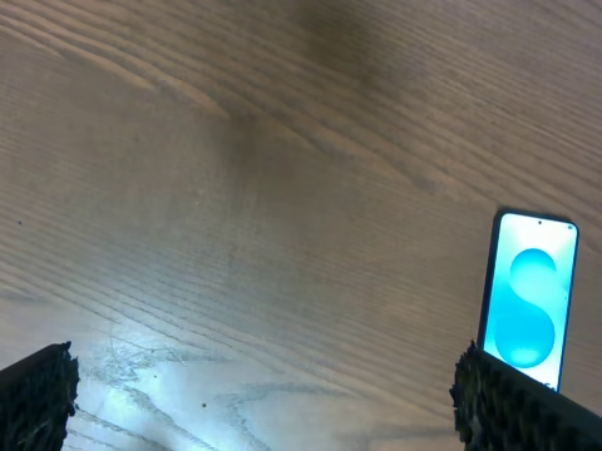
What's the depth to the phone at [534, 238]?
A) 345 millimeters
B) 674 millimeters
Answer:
A
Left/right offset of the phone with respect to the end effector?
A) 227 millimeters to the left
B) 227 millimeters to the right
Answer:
B
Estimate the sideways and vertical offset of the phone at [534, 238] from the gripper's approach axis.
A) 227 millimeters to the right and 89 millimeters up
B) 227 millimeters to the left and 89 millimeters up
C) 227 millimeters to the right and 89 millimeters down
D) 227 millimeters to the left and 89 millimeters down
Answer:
C
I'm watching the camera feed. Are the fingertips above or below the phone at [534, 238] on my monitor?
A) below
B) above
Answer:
A
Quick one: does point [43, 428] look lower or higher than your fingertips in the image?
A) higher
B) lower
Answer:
B
